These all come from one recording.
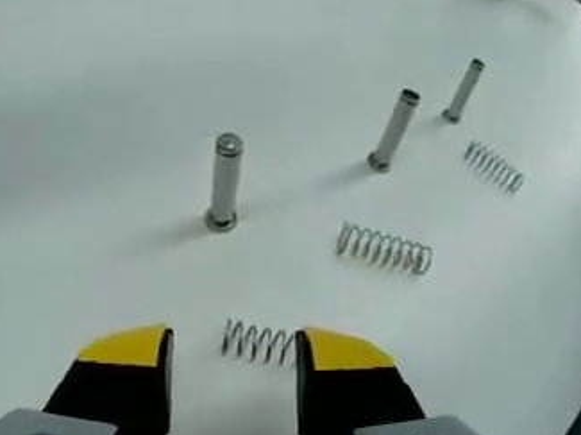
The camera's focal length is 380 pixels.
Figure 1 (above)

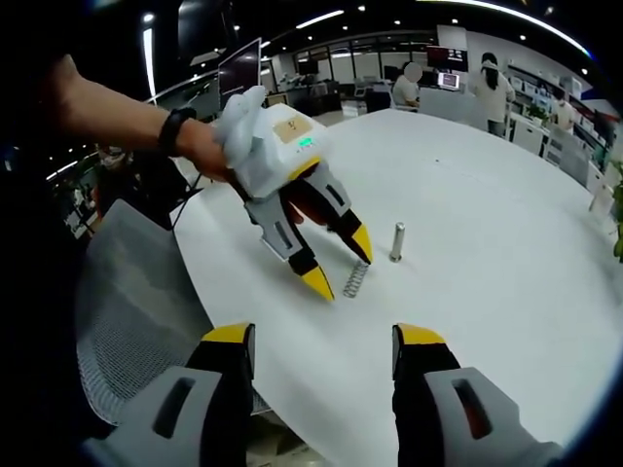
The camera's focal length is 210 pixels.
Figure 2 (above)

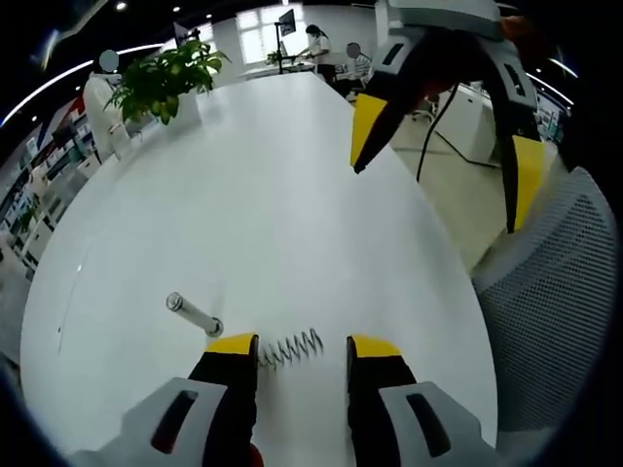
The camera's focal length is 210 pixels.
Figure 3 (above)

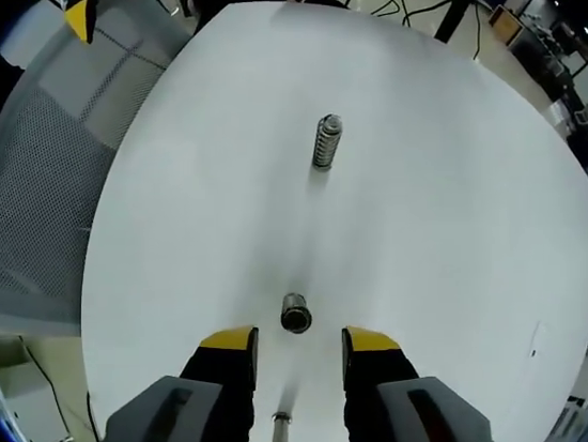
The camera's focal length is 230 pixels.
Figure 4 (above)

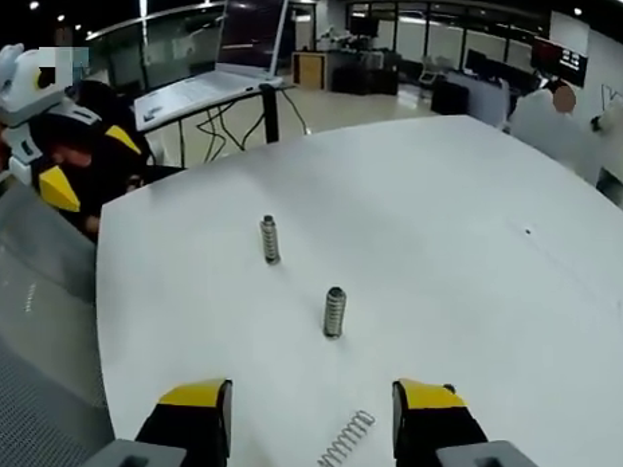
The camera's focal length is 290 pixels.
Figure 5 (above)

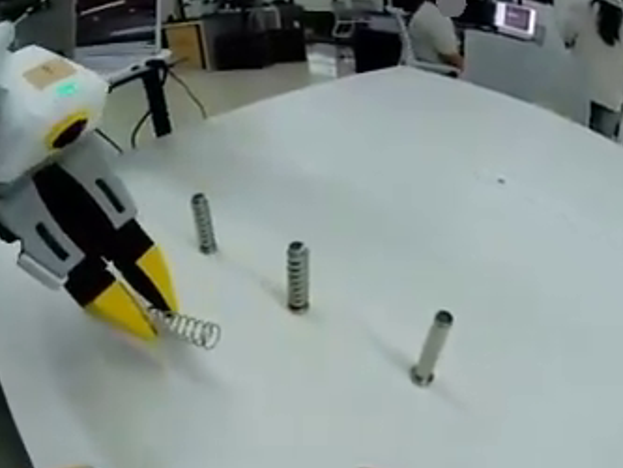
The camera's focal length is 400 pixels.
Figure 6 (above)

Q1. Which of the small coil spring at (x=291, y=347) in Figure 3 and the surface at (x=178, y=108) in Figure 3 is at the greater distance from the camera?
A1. The surface at (x=178, y=108) in Figure 3

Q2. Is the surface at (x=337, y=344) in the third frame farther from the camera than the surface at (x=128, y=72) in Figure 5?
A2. No

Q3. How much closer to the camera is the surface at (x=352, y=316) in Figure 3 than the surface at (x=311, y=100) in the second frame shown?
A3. 410.5cm

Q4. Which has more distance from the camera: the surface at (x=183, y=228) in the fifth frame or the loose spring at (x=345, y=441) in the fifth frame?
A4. The surface at (x=183, y=228) in the fifth frame

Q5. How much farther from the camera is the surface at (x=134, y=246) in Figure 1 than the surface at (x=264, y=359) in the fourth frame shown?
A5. 3.3cm

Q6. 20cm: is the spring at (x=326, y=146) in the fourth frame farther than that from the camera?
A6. No

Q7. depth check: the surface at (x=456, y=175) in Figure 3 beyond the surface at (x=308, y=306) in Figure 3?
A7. Yes

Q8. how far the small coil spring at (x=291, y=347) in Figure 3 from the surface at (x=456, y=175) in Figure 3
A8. 216.6cm

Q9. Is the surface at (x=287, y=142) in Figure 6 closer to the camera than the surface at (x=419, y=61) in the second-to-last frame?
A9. Yes

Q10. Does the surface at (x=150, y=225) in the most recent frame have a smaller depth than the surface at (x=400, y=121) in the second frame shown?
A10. Yes

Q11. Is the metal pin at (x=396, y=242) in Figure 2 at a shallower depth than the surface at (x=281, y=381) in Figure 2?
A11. No

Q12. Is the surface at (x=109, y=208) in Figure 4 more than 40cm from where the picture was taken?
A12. No

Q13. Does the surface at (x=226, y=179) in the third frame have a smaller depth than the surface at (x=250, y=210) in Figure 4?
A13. No

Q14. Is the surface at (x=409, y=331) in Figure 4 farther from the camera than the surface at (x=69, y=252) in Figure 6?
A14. No

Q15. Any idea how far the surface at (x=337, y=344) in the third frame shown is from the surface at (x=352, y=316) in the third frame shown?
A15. 2.4cm

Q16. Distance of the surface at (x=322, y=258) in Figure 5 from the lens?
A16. 32.1cm

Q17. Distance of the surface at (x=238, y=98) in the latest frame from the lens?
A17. 355.7cm

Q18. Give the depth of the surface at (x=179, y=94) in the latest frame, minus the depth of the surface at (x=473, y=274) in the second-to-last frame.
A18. 353.3cm

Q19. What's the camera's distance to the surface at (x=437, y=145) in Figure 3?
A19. 190.9cm

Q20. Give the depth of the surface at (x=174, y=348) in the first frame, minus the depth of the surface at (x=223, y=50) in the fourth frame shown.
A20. -6.0cm

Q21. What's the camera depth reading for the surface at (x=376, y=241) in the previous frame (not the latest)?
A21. 34.4cm

